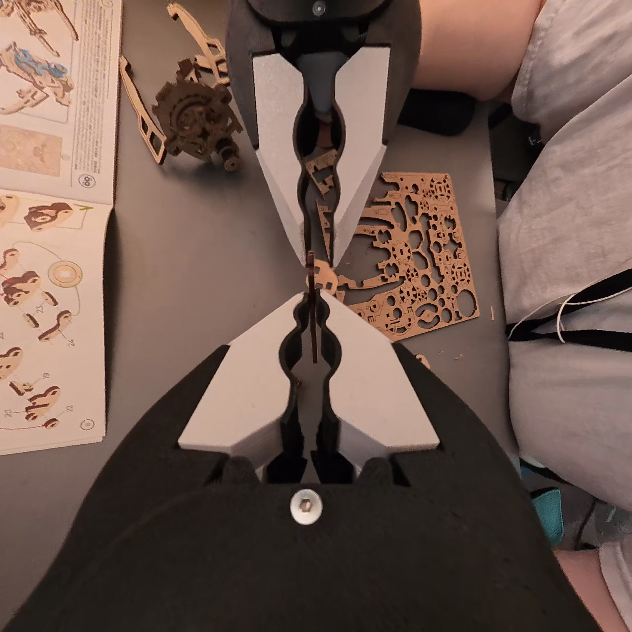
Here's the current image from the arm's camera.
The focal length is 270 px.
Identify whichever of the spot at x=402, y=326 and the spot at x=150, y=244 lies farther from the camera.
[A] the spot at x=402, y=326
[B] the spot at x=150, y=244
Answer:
[A] the spot at x=402, y=326
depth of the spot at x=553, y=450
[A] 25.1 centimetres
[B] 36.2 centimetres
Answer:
[A] 25.1 centimetres
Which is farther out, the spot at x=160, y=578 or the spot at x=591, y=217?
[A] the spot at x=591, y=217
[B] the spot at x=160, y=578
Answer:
[A] the spot at x=591, y=217
